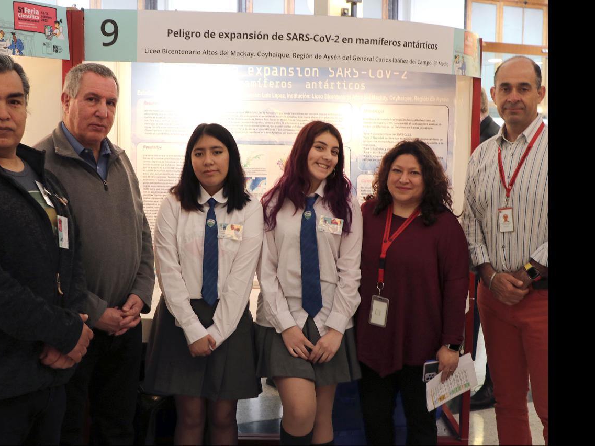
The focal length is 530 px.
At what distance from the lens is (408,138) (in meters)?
3.23

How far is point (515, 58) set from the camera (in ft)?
8.45

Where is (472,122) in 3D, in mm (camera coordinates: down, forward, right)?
(-607, 3229, 1059)

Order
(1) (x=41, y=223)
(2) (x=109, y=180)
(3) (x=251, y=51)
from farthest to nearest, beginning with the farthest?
(3) (x=251, y=51)
(2) (x=109, y=180)
(1) (x=41, y=223)

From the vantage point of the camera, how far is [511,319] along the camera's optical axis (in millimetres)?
2600

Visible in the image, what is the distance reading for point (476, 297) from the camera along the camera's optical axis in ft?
9.45

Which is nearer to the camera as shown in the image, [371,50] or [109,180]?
[109,180]

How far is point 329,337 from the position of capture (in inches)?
98.2

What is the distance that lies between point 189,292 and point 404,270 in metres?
1.00

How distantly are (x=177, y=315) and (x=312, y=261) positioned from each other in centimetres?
67

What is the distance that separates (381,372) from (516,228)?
952 millimetres

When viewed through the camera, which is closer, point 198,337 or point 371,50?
point 198,337

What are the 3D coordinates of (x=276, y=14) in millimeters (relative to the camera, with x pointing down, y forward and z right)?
(-1115, 2840, -115)

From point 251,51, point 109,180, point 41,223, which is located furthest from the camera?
point 251,51

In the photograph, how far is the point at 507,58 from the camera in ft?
8.64

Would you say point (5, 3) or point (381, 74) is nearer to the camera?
point (5, 3)

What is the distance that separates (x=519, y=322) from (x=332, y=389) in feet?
3.14

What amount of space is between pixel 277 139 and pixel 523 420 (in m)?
2.02

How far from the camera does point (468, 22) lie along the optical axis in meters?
10.0

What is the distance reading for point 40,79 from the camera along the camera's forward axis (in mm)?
2834

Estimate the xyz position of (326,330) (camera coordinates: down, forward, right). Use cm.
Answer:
(51, 253, 14)

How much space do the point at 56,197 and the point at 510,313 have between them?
2093mm

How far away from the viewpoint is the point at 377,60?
9.62 ft
